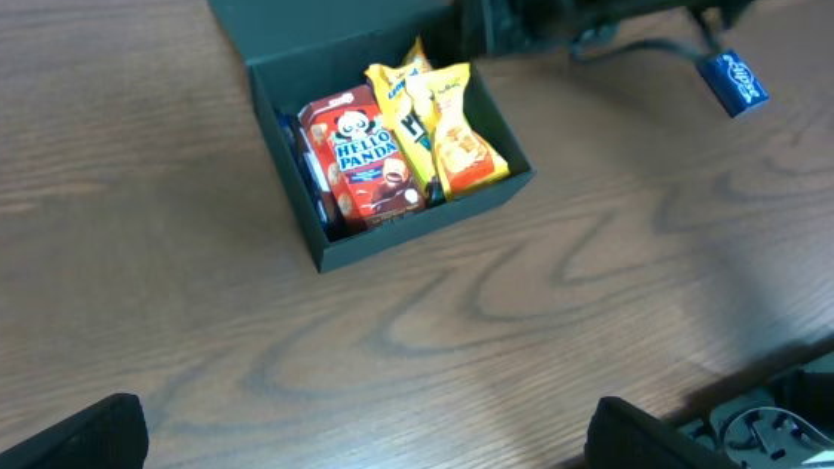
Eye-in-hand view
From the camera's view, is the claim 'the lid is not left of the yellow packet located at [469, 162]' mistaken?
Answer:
yes
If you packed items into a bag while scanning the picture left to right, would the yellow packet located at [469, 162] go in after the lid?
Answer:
yes
